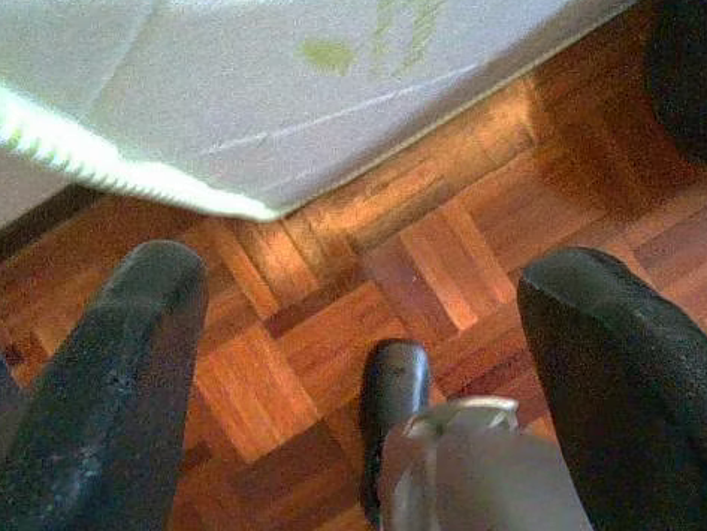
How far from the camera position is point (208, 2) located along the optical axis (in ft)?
0.457

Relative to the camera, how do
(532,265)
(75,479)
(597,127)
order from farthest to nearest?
(597,127) → (532,265) → (75,479)

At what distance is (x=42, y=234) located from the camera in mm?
675

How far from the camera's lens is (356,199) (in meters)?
0.671

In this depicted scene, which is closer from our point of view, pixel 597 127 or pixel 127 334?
pixel 127 334

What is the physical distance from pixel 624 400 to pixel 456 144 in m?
0.619

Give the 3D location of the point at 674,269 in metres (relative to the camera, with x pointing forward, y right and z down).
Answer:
(0.682, 0.353, 0.005)

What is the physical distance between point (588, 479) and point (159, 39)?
13.0cm

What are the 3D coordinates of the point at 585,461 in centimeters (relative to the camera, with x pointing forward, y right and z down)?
(8.7, 3.2, 2.7)

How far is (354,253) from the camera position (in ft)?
2.211

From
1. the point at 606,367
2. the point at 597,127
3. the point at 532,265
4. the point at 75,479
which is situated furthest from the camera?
the point at 597,127

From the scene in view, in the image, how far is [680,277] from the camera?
0.684 m

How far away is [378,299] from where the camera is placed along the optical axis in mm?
675

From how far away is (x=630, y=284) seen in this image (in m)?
0.084

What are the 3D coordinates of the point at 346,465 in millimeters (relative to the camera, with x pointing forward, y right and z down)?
(683, -9, 224)

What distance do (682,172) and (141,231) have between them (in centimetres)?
60.4

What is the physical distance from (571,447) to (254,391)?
0.620 metres

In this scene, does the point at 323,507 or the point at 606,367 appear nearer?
the point at 606,367

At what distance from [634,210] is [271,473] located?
1.636ft

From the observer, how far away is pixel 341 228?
673mm

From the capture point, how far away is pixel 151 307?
2.97 inches

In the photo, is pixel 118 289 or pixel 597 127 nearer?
pixel 118 289

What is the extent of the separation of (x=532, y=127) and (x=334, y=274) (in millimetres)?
272
